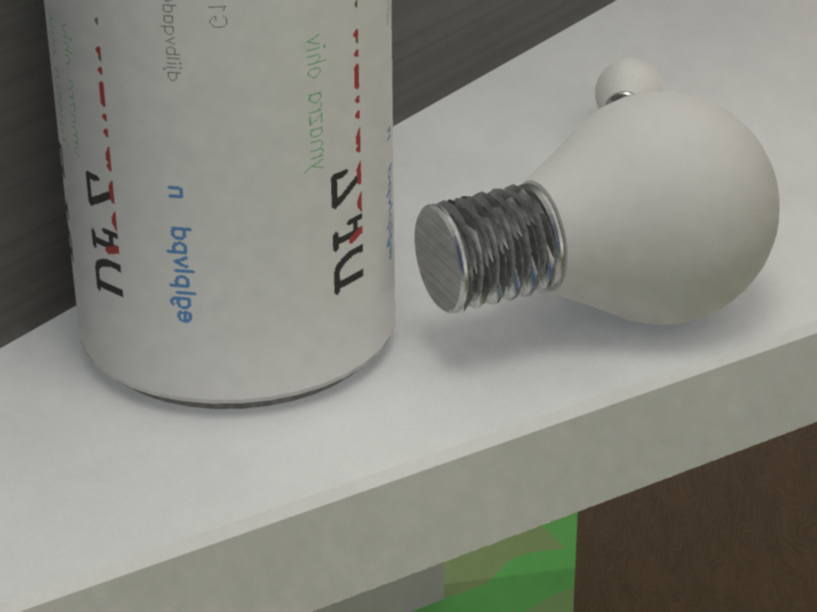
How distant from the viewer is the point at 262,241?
1.311 ft

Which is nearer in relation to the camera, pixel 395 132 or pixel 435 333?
pixel 435 333

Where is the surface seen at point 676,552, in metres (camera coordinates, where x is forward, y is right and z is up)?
(1.323, 0.186, -0.171)

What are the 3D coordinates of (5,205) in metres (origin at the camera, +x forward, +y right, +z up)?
(0.435, -0.092, 0.023)

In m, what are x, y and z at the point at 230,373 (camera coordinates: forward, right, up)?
(0.414, -0.038, -0.015)

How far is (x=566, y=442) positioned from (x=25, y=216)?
0.442 feet

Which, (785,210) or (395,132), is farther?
(395,132)

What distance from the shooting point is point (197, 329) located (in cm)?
40.9

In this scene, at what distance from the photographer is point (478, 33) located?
58.1cm

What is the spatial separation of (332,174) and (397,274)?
8.0 centimetres

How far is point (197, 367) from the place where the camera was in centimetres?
41.4

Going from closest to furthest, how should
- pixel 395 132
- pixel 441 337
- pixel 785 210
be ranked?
1. pixel 441 337
2. pixel 785 210
3. pixel 395 132

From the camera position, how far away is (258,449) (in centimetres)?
40.9

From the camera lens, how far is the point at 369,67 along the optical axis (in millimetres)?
400

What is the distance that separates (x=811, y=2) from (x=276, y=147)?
0.309 m

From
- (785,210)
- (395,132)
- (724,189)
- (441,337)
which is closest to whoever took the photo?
(724,189)

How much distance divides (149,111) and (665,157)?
4.54 inches

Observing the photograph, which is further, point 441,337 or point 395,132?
point 395,132

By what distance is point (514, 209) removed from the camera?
425mm

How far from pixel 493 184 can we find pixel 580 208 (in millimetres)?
101

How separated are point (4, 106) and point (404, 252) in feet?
0.370

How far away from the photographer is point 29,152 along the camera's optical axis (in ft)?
1.433

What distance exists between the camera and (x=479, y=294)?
0.424 meters
